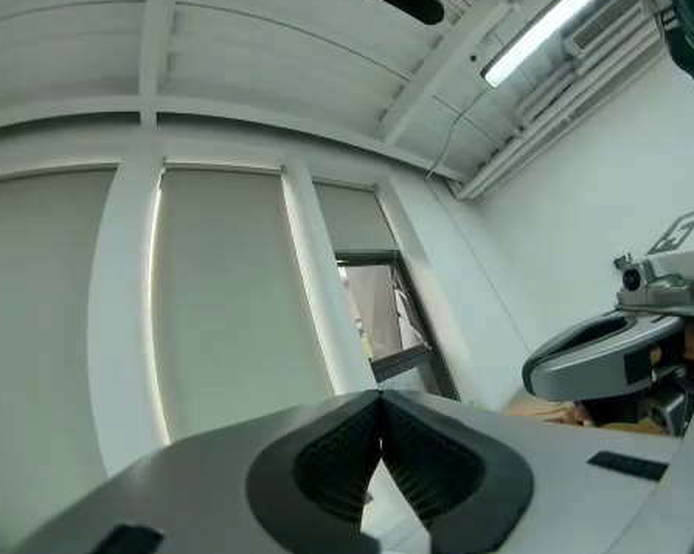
[request] What is the distance between point (x=247, y=216) and point (x=513, y=222), measured point to point? Give it in metres.
[reply] The vector from point (x=247, y=216) to point (x=513, y=222) has a length of 2.42 m.
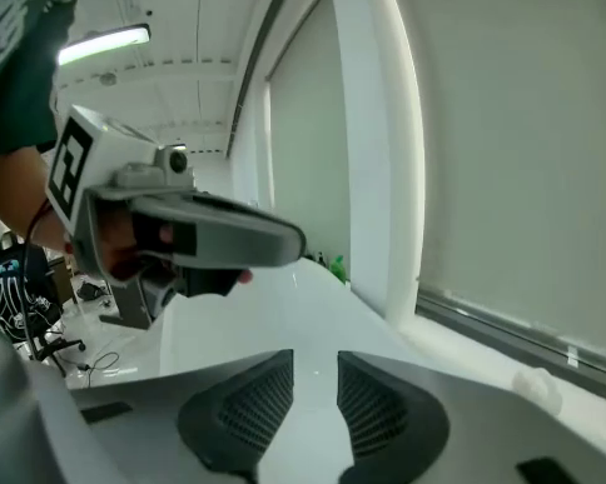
[request] What is the distance between point (x=450, y=334) and point (x=447, y=104), measured point to point? Give it in metres.
[reply] The vector from point (x=450, y=334) to point (x=447, y=104) has a length of 0.75 m.
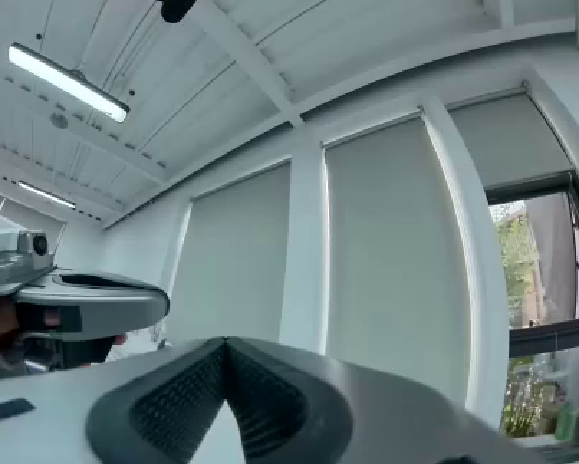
[request] What is the distance between point (x=180, y=247) and point (x=147, y=173), measured point to point? Give it in metres.
[reply] The vector from point (x=180, y=247) to point (x=147, y=173) has a length of 0.94 m.
